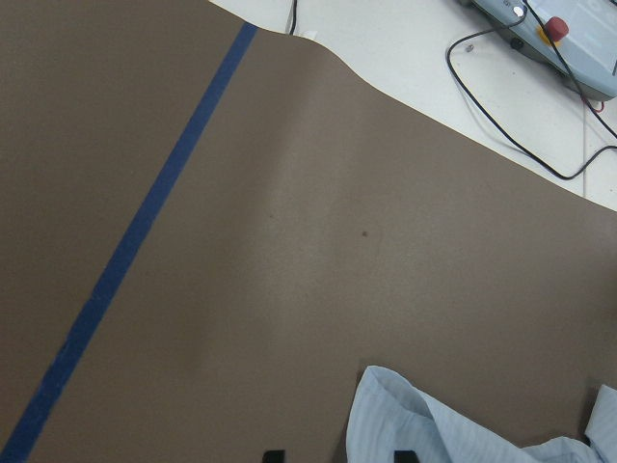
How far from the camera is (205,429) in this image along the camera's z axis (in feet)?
0.695

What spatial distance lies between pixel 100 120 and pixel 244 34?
0.384ft

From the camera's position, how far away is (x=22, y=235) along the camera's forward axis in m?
0.215

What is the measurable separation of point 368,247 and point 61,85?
7.88 inches

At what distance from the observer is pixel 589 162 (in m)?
0.556

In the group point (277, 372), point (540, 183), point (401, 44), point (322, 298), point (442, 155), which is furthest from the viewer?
point (401, 44)

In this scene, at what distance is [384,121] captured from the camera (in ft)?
1.054

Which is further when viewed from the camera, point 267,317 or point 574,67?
point 574,67

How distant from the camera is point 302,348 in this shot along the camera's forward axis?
9.51 inches

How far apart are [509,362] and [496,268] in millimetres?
62

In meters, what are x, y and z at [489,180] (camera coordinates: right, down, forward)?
(0.135, -0.040, 0.335)

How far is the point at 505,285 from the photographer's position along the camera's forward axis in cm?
30.5

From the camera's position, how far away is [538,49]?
0.567 meters

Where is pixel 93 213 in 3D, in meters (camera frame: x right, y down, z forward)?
(-0.110, -0.011, 0.230)

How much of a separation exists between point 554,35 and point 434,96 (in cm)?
19.6

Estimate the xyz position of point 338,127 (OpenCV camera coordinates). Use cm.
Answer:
(2.0, -7.2, 30.6)

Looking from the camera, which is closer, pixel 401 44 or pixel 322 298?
pixel 322 298

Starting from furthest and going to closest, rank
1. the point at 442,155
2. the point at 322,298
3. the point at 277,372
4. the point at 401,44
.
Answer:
the point at 401,44 > the point at 442,155 > the point at 322,298 > the point at 277,372

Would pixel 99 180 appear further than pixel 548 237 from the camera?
No

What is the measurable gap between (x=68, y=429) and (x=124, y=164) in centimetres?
13.3

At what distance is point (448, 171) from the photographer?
325 mm

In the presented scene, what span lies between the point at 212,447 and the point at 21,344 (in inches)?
3.84

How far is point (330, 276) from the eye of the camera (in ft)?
0.862
